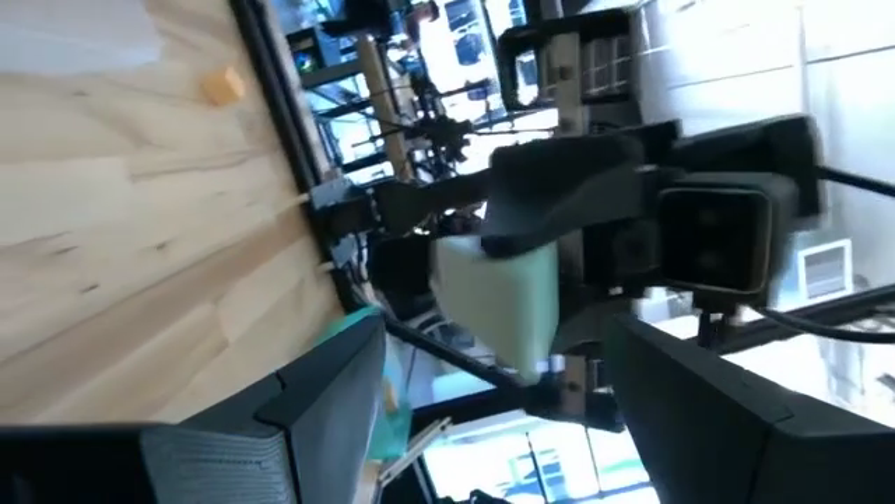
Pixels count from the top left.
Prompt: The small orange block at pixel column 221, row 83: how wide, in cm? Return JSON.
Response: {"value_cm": 4.1}

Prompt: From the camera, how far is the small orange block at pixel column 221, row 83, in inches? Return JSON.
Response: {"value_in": 19.2}

